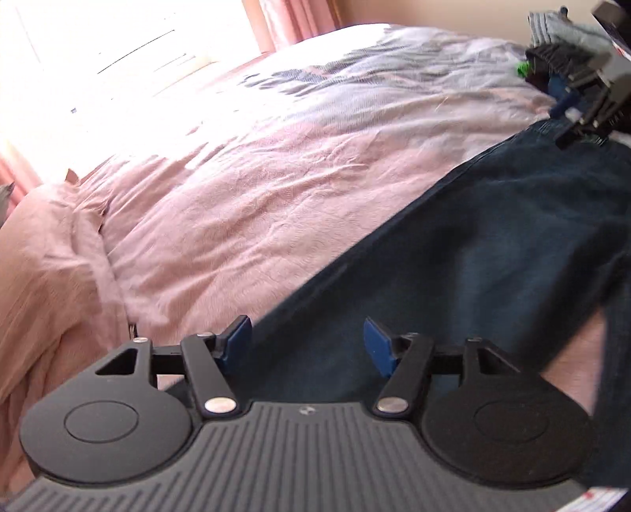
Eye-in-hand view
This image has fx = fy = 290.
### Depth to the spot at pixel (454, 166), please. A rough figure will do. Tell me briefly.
35 centimetres, roughly.

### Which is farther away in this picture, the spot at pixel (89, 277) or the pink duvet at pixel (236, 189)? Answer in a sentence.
The pink duvet at pixel (236, 189) is the farther one.

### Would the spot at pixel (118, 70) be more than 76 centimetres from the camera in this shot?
yes

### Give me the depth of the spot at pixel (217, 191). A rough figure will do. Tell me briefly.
Approximately 45 centimetres.

